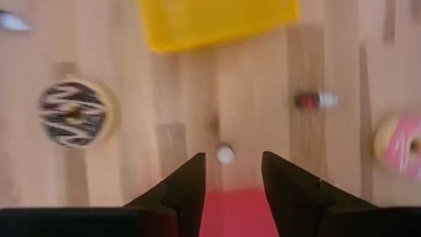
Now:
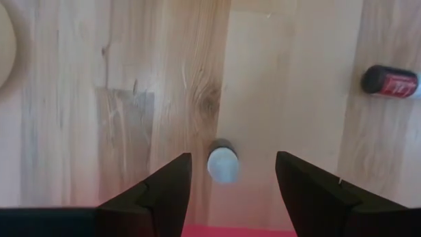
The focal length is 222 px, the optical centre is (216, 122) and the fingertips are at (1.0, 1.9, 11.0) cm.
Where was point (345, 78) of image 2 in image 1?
[284, 99]
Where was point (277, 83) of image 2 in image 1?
[249, 108]
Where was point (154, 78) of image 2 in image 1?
[184, 116]
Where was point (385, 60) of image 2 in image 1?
[304, 87]
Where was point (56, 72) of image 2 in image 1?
[133, 120]
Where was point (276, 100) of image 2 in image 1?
[250, 118]
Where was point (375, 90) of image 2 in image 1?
[300, 105]
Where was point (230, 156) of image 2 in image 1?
[228, 150]
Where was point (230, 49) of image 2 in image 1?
[221, 95]
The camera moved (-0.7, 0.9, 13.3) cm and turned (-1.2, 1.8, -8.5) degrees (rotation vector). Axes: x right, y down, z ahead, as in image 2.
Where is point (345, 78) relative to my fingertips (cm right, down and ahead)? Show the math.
Same point in image 1: (284, 99)
Lens distortion: small
Corrected for the turn = (284, 99) rotated by (1.2, -1.8, 8.5) degrees = (280, 104)
Disparity in x = 280 - 345 = -65 px
Pixels from centre = 280 - 216 = 64 px
Depth = (focal length × move right - pixels from centre × move ahead) / disparity = (222 × (-0.7) - 64 × 13.3) / (-65) = (-155.4 - 851.2) / (-65) = -1006.6 / (-65) = 15.5 cm
Right of the camera = (x - centre x) × depth / focal length = (345 - 216) × 15.5 / 222 = 9.0 cm
Down from the camera = (y - centre y) × depth / focal length = (78 - 122) × 15.5 / 222 = -3.1 cm
From the fingertips = (right, down, depth) - fingertips = (9.0, -3.1, 15.5) - (1.0, 1.9, 11.0) = (8.0, -5.0, 4.5) cm
Between the fingers? no
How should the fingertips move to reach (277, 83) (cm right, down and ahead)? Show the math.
Same point in image 1: (249, 108)
Lens distortion: small
Corrected for the turn = (249, 108) rotated by (1.2, -1.8, 8.5) degrees = (244, 108)
Disparity in x = 244 - 277 = -33 px
Pixels from centre = 244 - 216 = 28 px
Depth = (focal length × move right - pixels from centre × move ahead) / disparity = (222 × (-0.7) - 28 × 13.3) / (-33) = (-155.4 - 372.4) / (-33) = -527.8 / (-33) = 16.0 cm
Right of the camera = (x - centre x) × depth / focal length = (277 - 216) × 16.0 / 222 = 4.4 cm
Down from the camera = (y - centre y) × depth / focal length = (83 - 122) × 16.0 / 222 = -2.8 cm
From the fingertips = (right, down, depth) - fingertips = (4.4, -2.8, 16.0) - (1.0, 1.9, 11.0) = (3.4, -4.7, 5.0) cm
Between the fingers? no
